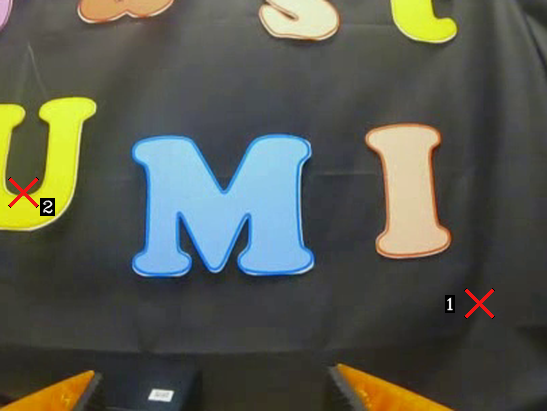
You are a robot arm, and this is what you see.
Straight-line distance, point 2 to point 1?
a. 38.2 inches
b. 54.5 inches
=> a.
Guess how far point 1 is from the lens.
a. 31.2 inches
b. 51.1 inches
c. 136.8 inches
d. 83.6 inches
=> a.
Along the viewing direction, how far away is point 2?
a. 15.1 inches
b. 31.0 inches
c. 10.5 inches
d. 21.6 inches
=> b.
